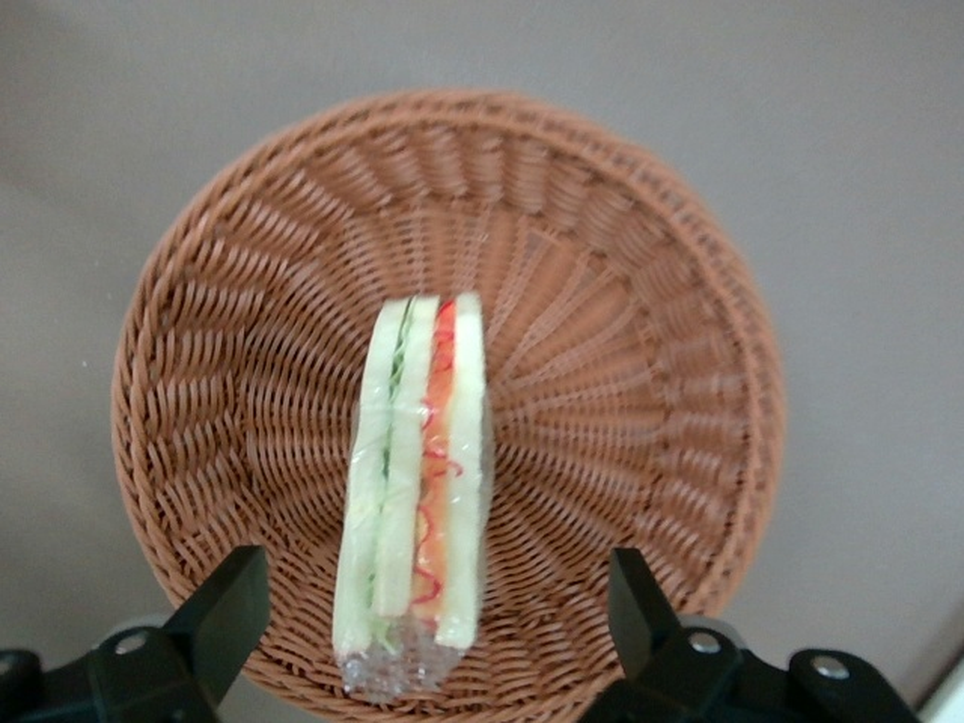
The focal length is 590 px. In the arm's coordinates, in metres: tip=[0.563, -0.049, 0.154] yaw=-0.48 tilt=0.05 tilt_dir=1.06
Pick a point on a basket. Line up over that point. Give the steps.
Basket: pixel (663, 375)
Spot straight below the gripper: (450, 503)
Offset right in the image ≈ 0.101 m
Offset up in the image ≈ 0.034 m
Image right, in the arm's axes = (cos(yaw), sin(yaw)) = (cos(-0.48), sin(-0.48)) = (0.887, -0.462)
Image up, in the arm's axes = (-sin(yaw), cos(yaw)) = (0.462, 0.887)
Move = offset right × image right + offset up × image up = 0.101 × (0.887, -0.462) + 0.034 × (0.462, 0.887) = (0.105, -0.017) m
Target = tip + move = (0.563, -0.049) + (0.105, -0.017) = (0.668, -0.066) m
Distance to move = √(0.105² + (-0.017)²) = 0.106 m
Lined up to begin with (within 0.02 m)? 0.106 ≥ 0.02, so no
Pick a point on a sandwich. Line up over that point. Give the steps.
Sandwich: pixel (422, 484)
Spot straight below the gripper: (450, 503)
Offset right in the image ≈ -0.011 m
Offset up in the image ≈ 0.006 m
Image right, in the arm's axes = (cos(yaw), sin(yaw)) = (cos(-0.48), sin(-0.48)) = (0.887, -0.462)
Image up, in the arm's axes = (-sin(yaw), cos(yaw)) = (0.462, 0.887)
Move = offset right × image right + offset up × image up = -0.011 × (0.887, -0.462) + 0.006 × (0.462, 0.887) = (-0.007, 0.010) m
Target = tip + move = (0.563, -0.049) + (-0.007, 0.010) = (0.556, -0.039) m
Distance to move = √((-0.007)² + 0.010²) = 0.012 m
Lined up to begin with (within 0.02 m)? 0.012 < 0.02, so yes
